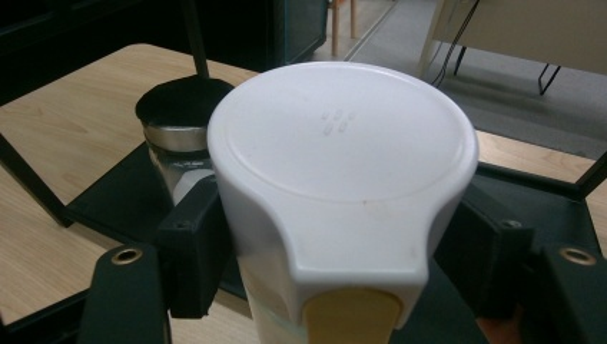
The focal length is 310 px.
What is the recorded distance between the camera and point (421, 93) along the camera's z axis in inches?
2.67

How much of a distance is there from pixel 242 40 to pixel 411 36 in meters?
1.40

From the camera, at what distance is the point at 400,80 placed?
0.07 m

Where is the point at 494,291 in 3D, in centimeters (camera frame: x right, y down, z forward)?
(4.0, 2.5, 6.5)

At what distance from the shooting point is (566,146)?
4.463 ft

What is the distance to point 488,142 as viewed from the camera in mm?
334

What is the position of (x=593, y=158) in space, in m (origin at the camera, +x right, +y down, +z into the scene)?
(1.235, -0.061, 1.307)

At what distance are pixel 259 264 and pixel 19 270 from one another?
0.26 meters

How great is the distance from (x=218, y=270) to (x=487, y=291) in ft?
0.20

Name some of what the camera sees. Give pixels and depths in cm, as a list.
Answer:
- white-lidded jar (342, 187): 4.8 cm
- dark-lidded jar (179, 122): 15.3 cm

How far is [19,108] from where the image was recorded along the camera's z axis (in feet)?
1.17

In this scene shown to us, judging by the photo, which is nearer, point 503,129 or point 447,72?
point 503,129

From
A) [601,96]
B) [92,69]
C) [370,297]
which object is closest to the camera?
[370,297]

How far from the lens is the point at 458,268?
7.4 cm

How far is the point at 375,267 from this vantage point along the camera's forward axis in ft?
0.13

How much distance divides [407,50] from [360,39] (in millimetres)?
326

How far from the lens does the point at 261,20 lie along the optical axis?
118.9 centimetres

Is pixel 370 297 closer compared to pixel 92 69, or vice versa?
pixel 370 297
